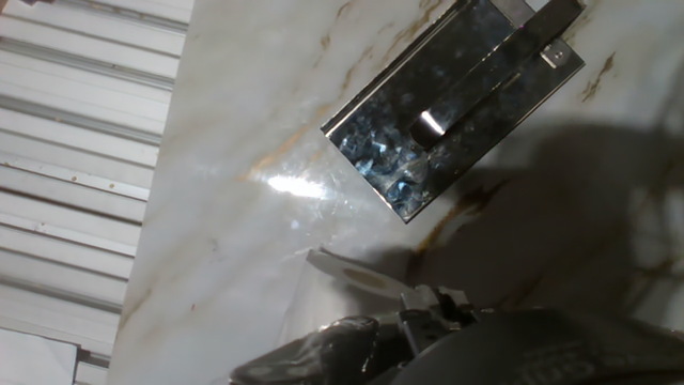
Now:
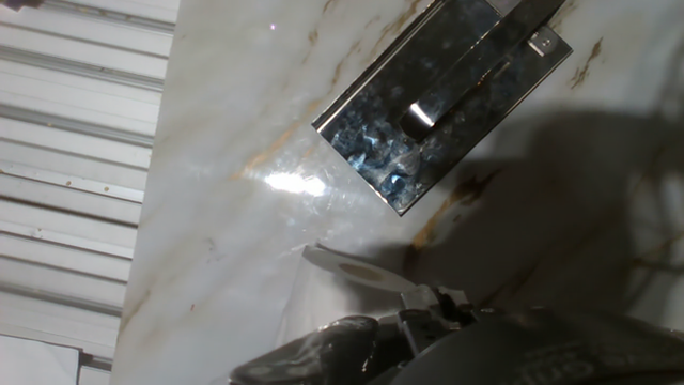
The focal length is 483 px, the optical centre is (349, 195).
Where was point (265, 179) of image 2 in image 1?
[269, 181]
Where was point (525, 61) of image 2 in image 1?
[536, 73]
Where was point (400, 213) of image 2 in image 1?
[405, 220]
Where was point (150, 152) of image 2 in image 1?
[157, 150]
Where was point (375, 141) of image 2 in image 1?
[383, 148]
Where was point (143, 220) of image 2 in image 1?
[147, 219]
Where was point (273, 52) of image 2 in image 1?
[284, 55]
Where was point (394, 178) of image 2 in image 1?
[401, 185]
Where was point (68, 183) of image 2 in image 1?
[74, 178]
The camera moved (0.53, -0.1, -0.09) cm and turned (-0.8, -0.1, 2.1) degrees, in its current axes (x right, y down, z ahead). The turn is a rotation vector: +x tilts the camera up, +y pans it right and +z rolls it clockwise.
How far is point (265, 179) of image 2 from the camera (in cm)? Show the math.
Same point in image 1: (269, 181)
Lens distortion: small
Corrected for the turn = (269, 181) rotated by (0.8, 0.1, -2.1) degrees = (269, 177)
Parallax in x = 269 - 265 = 4 px, too small to triangulate
Depth by eye ≈ 38.4 cm
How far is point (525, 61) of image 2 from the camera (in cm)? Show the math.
Same point in image 1: (536, 73)
Lens distortion: small
Corrected for the turn = (536, 73) rotated by (0.8, 0.1, -2.1) degrees = (533, 59)
Parallax in x = 533 - 525 = 8 px, too small to triangulate
Depth by eye ≈ 37.0 cm
